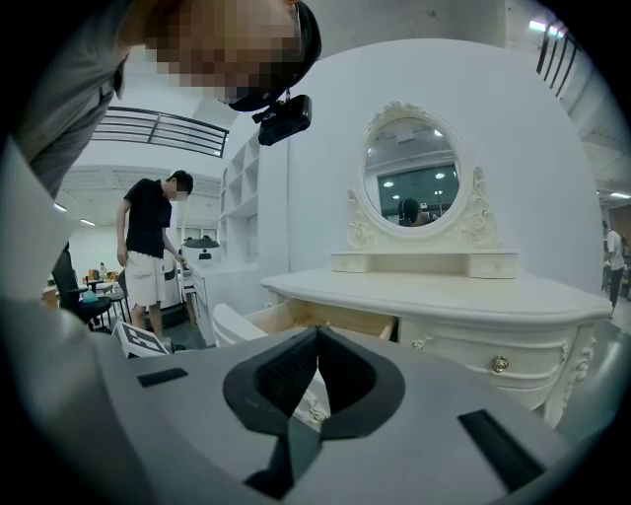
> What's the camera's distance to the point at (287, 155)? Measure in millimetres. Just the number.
1090
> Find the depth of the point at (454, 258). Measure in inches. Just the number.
16.5
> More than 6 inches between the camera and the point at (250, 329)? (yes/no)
Yes.
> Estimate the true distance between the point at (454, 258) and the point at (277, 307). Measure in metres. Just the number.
0.617
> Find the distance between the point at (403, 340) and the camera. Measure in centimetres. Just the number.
25.6
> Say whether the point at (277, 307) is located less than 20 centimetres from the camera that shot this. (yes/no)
No.
